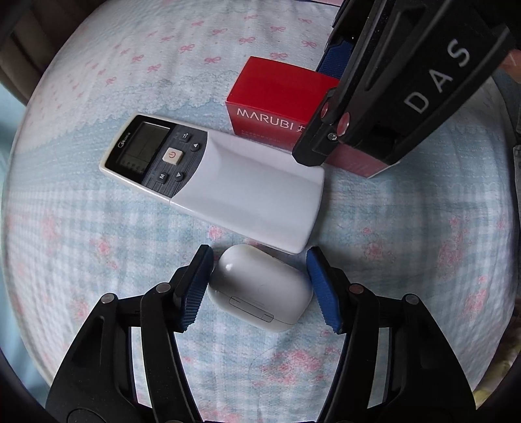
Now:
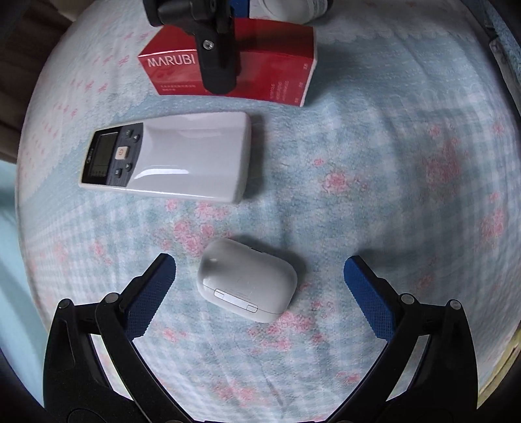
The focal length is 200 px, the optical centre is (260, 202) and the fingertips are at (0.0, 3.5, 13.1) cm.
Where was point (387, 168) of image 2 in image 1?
[414, 246]
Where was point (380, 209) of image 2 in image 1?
[400, 279]
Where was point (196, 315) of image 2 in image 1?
[209, 345]
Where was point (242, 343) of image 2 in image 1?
[249, 376]
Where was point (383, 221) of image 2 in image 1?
[400, 289]
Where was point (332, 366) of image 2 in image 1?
[320, 402]
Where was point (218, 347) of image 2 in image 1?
[222, 376]
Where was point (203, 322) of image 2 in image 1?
[215, 353]
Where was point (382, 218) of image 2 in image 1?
[400, 286]
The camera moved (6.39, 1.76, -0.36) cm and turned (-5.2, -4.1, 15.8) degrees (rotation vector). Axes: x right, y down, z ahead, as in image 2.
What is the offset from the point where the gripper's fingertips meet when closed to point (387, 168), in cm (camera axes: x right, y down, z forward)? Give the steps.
Same point in image 1: (414, 246)
Lens distortion: too large to triangulate
Depth by eye ≈ 15.6 cm
Right of the camera ≈ 11.8 cm
Down from the camera ≈ -3.2 cm
From the fingertips = (right, down, depth) - fingertips = (11.8, -3.2, 15.6) - (0.0, 3.5, 13.1) = (11.8, -6.7, 2.5) cm
Between the fingers? no
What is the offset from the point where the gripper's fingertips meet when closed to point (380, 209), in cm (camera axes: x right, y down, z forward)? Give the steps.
Same point in image 1: (400, 279)
Lens distortion: too large to triangulate
Depth by eye ≈ 15.5 cm
Right of the camera ≈ 10.7 cm
Down from the camera ≈ 0.6 cm
From the fingertips = (right, down, depth) - fingertips = (10.7, 0.6, 15.5) - (0.0, 3.5, 13.1) = (10.7, -2.9, 2.4) cm
Between the fingers? no
